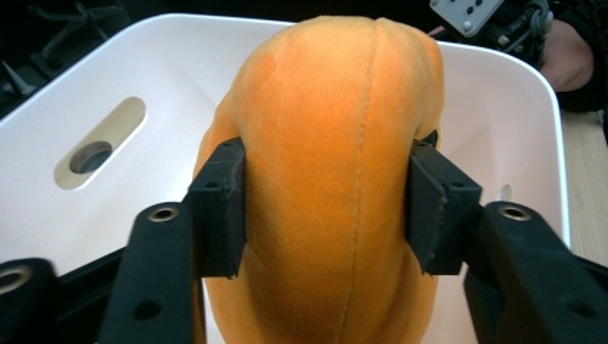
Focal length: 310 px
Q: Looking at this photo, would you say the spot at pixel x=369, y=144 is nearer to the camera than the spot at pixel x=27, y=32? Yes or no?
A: Yes
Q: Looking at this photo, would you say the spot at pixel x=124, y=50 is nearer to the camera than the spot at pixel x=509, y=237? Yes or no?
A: No
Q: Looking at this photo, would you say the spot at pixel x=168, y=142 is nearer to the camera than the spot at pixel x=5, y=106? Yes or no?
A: Yes
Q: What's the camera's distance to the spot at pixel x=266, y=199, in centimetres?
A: 8.9cm
